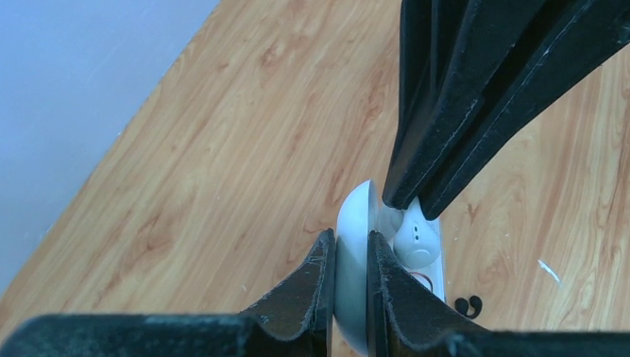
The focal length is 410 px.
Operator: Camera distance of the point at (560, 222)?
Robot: About 40.7 cm from the camera.
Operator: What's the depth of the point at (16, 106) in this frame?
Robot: I'd say 50.1 cm.
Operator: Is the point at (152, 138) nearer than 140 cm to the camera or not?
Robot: yes
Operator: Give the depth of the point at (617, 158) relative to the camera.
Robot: 42.3 cm, roughly.
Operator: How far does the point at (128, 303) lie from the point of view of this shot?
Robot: Its depth is about 49.1 cm.
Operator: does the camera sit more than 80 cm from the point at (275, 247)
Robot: no
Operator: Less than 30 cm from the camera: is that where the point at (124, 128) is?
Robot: no
